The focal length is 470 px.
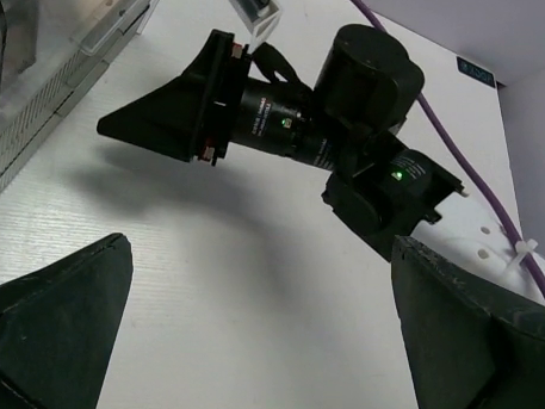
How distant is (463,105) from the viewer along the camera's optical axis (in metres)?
0.801

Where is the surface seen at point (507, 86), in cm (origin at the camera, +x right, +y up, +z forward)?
(47.4, 23.8, 92.8)

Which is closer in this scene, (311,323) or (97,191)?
(97,191)

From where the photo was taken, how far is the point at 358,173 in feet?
1.154

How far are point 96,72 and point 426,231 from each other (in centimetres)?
33.8

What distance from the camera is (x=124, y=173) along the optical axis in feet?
1.498

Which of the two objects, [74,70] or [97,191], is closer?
[74,70]

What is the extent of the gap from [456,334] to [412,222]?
249 mm

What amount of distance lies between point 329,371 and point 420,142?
374mm

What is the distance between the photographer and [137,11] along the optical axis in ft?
1.405

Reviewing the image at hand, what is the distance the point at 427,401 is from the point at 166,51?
0.484 metres

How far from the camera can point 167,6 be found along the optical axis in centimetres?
53.3

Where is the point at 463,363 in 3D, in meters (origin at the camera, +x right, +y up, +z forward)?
(0.037, -0.031, 0.091)

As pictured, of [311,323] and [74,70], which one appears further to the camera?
[311,323]

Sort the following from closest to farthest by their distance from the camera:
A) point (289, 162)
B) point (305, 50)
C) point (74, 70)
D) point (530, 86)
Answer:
point (74, 70)
point (289, 162)
point (305, 50)
point (530, 86)

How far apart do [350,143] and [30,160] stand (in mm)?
282

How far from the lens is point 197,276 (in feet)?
1.537

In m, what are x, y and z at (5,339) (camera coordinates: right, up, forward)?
(-0.047, -0.024, 0.083)

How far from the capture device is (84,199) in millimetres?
431

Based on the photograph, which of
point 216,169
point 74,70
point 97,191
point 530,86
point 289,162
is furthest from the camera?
point 530,86

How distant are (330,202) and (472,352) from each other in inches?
11.44

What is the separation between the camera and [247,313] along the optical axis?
48.6cm

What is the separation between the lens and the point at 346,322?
54.8 cm
